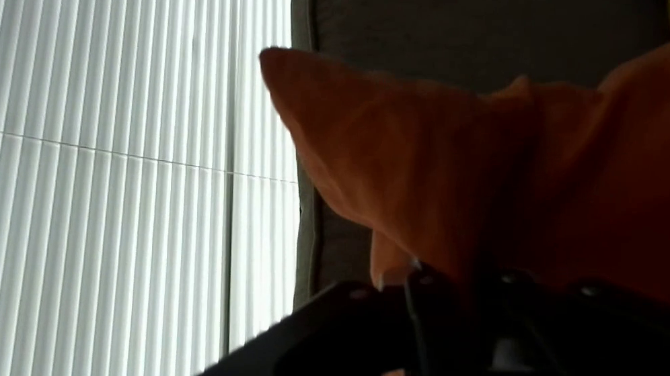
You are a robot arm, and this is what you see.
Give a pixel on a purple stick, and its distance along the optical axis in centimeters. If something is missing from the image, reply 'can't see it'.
can't see it
